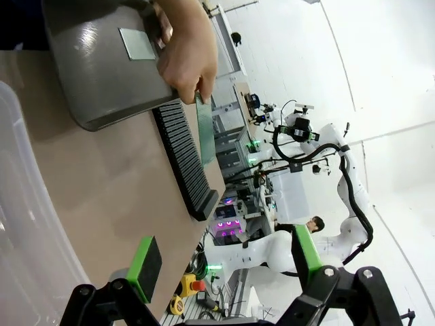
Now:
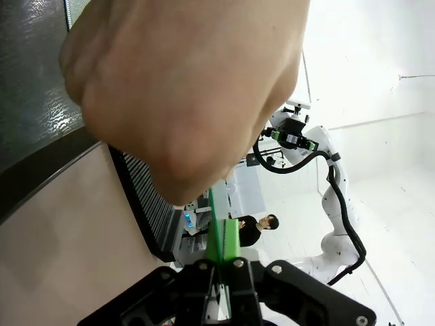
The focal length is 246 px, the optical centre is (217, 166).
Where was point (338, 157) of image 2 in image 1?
[347, 148]
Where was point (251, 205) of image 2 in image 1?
[296, 209]
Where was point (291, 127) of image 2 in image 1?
[300, 124]
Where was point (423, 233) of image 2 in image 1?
out of view
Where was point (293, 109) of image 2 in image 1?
[301, 110]
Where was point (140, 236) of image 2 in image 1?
[181, 198]
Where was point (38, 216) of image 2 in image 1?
[119, 163]
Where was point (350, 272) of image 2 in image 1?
[362, 250]
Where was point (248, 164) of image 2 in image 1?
[291, 171]
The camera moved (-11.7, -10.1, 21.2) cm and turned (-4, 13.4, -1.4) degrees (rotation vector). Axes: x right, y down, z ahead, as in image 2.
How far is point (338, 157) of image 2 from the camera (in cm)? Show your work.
Match in image 1: (347, 148)
Lens distortion: too large to triangulate
Depth by eye ≈ 79.4 cm
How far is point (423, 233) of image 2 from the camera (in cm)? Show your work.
Match in image 1: out of view, so can't triangulate
Depth by eye ≈ 279.2 cm
